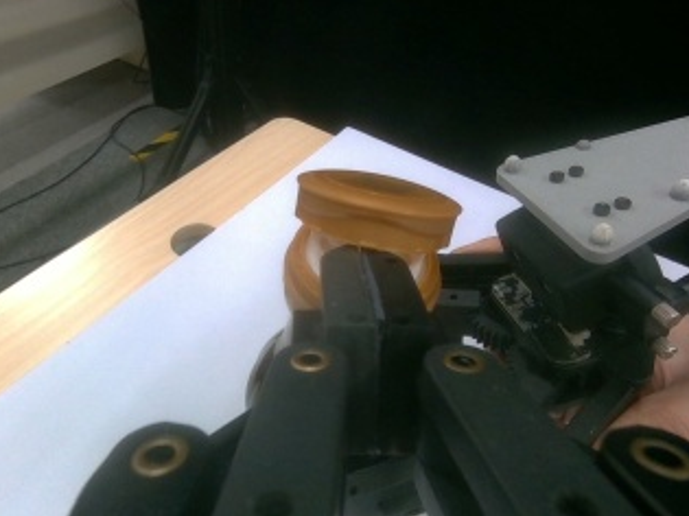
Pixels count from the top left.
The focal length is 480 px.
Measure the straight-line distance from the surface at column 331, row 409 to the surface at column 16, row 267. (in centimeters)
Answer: 146.1 cm
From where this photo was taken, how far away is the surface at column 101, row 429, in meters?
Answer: 0.303 m
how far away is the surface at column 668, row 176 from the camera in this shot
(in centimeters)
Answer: 15.4 cm
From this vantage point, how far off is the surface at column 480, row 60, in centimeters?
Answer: 82.4 cm
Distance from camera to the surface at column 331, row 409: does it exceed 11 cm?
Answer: No
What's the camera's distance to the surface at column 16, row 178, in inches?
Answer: 57.2 in
